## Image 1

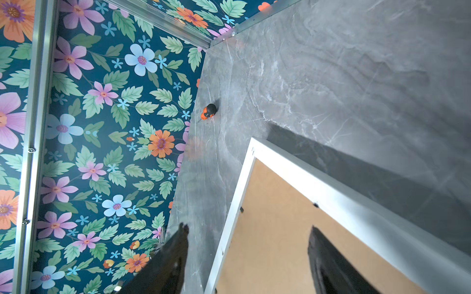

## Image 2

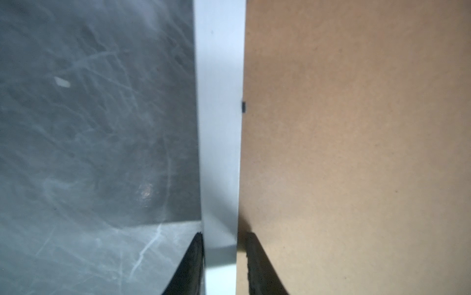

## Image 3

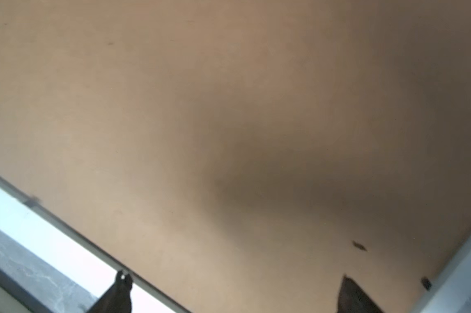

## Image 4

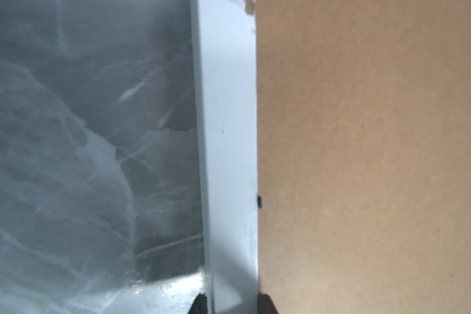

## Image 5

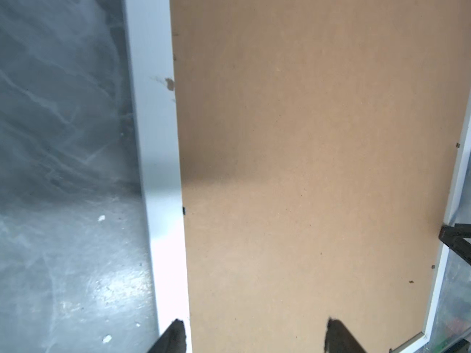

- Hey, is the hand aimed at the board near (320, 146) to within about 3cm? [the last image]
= No.
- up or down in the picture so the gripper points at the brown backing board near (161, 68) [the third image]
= up
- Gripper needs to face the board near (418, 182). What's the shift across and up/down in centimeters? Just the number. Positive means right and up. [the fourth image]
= (9, 4)
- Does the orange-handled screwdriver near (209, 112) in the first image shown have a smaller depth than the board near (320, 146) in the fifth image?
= No.
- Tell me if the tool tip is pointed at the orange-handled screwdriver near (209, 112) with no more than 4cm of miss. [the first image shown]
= No.
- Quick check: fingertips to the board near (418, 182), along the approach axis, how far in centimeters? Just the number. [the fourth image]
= 3
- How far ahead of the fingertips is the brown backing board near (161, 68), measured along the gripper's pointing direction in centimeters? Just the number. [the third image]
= 8
